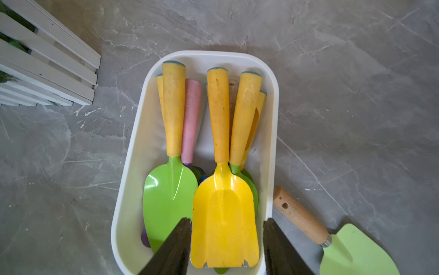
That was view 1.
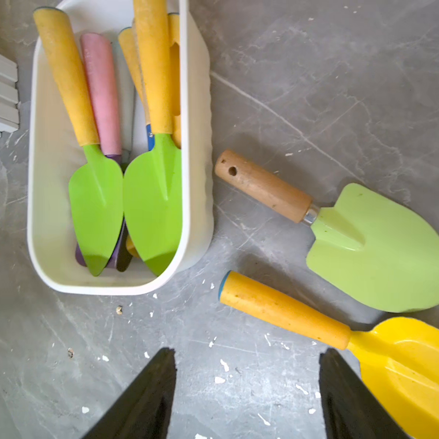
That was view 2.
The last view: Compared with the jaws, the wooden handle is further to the right in the image.
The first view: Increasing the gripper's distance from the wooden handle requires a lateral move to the left.
